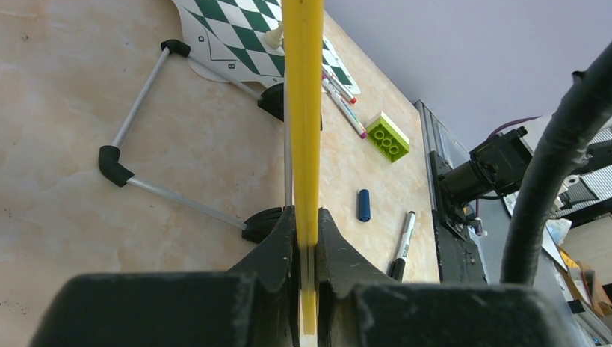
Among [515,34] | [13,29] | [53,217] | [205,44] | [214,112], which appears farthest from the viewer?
[515,34]

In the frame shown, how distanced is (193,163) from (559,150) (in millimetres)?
212

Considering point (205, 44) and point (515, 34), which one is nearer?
point (205, 44)

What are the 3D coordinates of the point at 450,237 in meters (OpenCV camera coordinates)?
(0.216, 0.096, 0.480)

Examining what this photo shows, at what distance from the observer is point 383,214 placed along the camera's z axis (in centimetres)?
38.5

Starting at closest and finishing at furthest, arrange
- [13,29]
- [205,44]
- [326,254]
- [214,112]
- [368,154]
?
[326,254] < [13,29] < [214,112] < [205,44] < [368,154]

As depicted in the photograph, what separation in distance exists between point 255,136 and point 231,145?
0.034m

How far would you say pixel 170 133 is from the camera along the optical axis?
0.233 meters

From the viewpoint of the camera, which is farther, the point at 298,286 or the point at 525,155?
the point at 525,155

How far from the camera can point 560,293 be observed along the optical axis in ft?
2.459

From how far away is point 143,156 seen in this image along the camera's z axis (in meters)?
0.208

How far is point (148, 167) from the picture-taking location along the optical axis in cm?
20.7

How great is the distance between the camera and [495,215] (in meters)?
0.711

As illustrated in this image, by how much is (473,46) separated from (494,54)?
0.164ft

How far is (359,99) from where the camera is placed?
528mm

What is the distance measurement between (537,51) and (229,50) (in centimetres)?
68.3

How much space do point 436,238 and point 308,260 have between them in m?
0.395

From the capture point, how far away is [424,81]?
0.765 metres

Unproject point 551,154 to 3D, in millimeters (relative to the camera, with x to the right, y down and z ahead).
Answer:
(56, -4, 72)

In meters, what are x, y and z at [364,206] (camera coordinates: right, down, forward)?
(0.063, 0.035, 0.352)

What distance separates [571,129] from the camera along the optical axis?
0.220 ft

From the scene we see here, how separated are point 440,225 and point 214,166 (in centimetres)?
36.8
